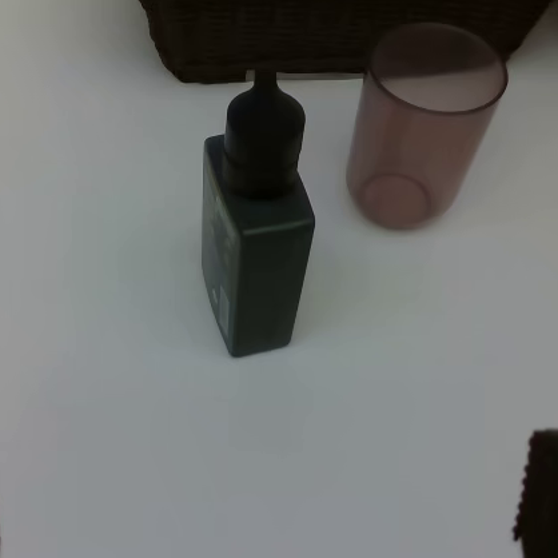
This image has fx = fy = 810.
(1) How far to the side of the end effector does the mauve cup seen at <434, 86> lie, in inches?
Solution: 3.9 in right
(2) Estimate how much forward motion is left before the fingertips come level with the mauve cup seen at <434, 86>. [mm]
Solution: 313 mm
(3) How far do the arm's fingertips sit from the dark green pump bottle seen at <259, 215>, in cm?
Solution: 21.9 cm
